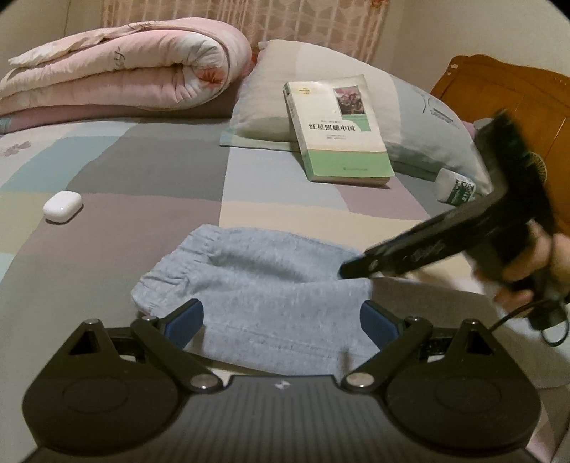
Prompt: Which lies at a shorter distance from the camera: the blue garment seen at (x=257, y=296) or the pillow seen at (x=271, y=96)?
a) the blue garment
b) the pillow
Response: a

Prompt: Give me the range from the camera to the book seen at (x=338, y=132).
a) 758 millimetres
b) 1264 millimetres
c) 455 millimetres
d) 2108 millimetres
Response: c

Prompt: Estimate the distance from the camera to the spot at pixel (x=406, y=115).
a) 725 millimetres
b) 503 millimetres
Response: b

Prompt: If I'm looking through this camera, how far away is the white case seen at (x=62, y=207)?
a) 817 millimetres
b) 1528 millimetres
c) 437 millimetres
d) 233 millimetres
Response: d

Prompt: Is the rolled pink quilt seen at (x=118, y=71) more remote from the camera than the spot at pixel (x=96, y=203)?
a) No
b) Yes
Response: b

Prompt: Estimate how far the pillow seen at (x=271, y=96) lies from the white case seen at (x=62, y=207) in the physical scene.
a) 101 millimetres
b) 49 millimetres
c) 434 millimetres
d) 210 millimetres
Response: c

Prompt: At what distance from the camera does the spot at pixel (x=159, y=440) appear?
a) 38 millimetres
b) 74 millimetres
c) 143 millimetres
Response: a

